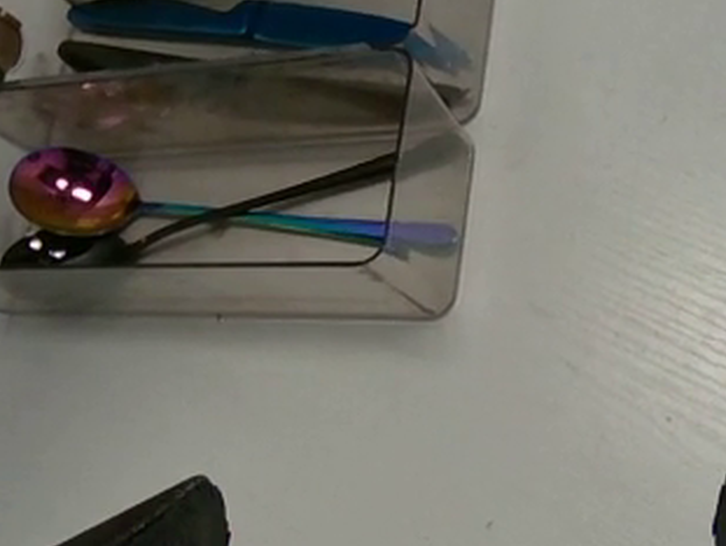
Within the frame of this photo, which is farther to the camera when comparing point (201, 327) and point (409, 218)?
point (201, 327)

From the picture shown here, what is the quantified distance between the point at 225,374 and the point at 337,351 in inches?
2.04

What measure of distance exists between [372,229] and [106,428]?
5.69 inches

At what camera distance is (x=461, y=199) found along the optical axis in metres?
0.349

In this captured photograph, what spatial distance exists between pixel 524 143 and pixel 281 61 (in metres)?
0.094

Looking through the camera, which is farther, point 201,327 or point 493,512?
point 201,327

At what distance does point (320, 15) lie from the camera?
16.34 inches

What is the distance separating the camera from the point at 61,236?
430 mm

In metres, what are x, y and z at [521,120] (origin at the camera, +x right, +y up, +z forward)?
(0.062, 0.059, 0.359)

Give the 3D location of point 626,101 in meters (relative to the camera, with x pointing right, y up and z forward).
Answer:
(0.098, 0.064, 0.340)

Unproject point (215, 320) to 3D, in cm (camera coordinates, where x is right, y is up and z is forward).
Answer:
(-6.0, -2.1, 39.6)

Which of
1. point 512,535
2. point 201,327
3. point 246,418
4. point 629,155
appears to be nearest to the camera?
point 512,535

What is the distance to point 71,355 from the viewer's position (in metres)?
0.427

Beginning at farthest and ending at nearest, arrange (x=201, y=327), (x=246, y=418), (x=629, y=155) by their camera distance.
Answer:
1. (x=201, y=327)
2. (x=246, y=418)
3. (x=629, y=155)

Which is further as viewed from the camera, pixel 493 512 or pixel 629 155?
pixel 629 155

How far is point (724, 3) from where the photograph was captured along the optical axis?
13.19 inches

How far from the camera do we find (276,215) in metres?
0.392

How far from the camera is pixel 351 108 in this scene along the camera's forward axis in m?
0.376

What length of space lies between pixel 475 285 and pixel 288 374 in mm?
84

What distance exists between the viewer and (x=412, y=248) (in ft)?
1.024

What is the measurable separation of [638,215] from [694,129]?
0.037 meters

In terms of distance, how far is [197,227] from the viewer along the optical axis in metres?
0.415

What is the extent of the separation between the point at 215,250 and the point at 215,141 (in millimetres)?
49
